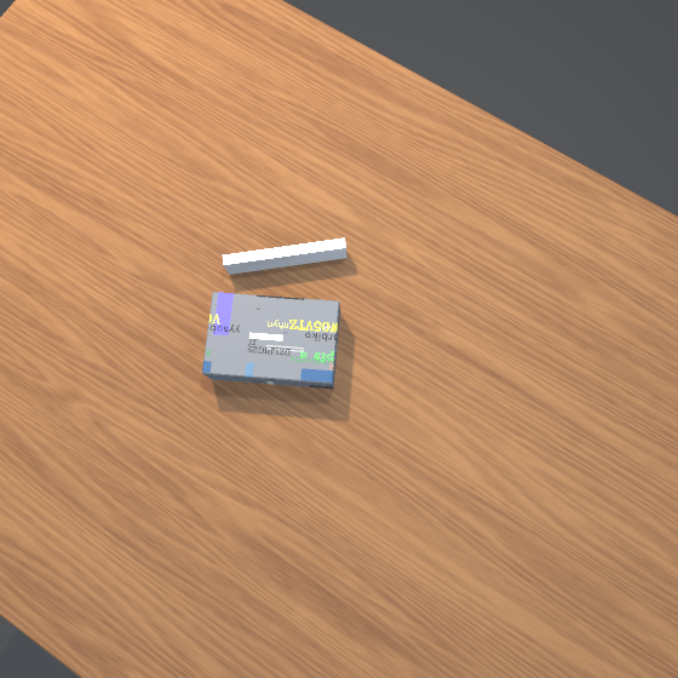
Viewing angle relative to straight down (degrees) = 12
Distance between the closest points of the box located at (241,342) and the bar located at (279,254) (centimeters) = 2.4
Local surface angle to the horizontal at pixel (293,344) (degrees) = 0
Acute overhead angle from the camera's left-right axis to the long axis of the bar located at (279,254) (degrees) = 8
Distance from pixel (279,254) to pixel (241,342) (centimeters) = 7.5
